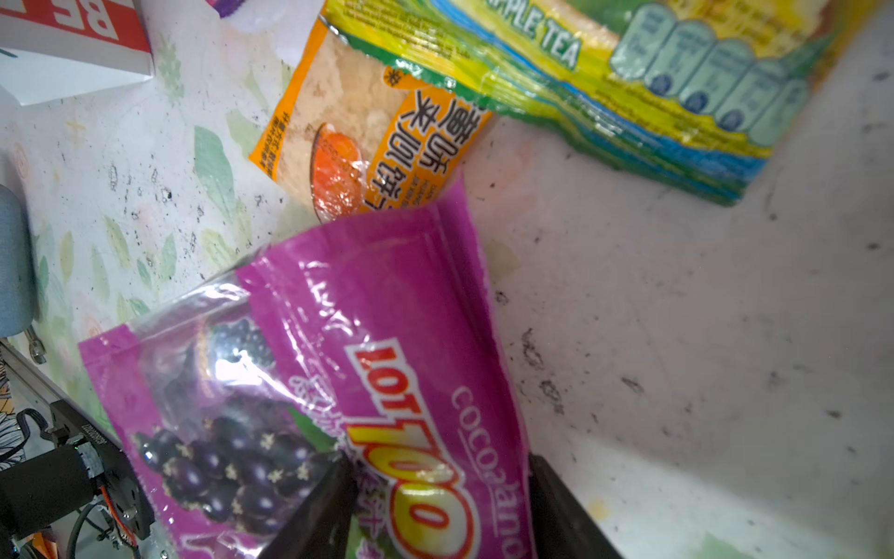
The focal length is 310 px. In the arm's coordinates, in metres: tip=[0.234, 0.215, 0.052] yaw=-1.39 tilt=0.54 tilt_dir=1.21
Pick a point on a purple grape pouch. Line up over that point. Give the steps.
Purple grape pouch: pixel (370, 373)
Where the gripper would land: (434, 475)
Gap right in the picture ≈ -0.005 m
Gap up in the picture ≈ 0.038 m
Picture right, in the arm's axes = (cos(yaw), sin(yaw)) = (cos(-1.39), sin(-1.39)) = (0.180, -0.984)
Picture up, in the arm's axes = (-sin(yaw), cos(yaw)) = (0.984, 0.180)
Move = gap right * picture right + gap up * picture up = -0.005 * (0.180, -0.984) + 0.038 * (0.984, 0.180) = (0.036, 0.012) m
Target = tip + move = (0.234, 0.215) + (0.036, 0.012) = (0.270, 0.227) m
Length of the move = sqrt(0.036^2 + 0.012^2) = 0.038 m
Lined up to begin with (within 0.02 m)? 0.038 >= 0.02, so no
